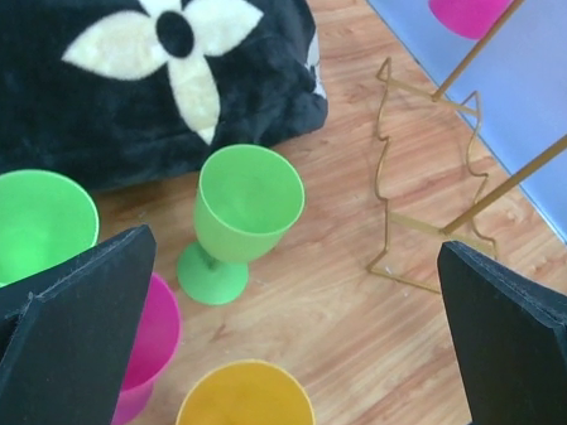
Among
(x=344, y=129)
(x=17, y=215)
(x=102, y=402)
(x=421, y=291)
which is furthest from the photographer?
(x=344, y=129)

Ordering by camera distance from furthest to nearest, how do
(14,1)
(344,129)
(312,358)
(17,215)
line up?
(344,129), (312,358), (17,215), (14,1)

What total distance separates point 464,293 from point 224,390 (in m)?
0.259

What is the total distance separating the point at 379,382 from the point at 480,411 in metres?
0.421

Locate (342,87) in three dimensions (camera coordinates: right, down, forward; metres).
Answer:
(0.089, -0.187, 0.725)

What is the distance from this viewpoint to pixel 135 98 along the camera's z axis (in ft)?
1.265

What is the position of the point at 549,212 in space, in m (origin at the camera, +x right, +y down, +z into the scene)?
(0.438, 0.000, 0.794)

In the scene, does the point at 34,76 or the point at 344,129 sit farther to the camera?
the point at 344,129

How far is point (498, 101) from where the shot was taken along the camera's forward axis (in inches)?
31.64

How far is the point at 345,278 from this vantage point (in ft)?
1.849

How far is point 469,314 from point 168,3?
0.344 m

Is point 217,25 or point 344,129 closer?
point 217,25

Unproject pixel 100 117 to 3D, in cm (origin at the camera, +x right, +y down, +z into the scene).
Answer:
(-14.1, -7.3, 38.0)

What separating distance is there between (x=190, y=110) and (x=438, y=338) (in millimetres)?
373

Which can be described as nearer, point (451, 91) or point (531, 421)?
point (531, 421)

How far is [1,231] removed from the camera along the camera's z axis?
36.1 cm

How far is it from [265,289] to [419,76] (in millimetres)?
474

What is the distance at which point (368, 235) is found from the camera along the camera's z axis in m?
0.603

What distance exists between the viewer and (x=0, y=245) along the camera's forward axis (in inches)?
14.46

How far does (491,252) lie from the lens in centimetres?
64.1

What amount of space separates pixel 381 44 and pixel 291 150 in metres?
0.310

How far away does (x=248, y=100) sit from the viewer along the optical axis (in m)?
0.433

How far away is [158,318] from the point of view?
13.69 inches
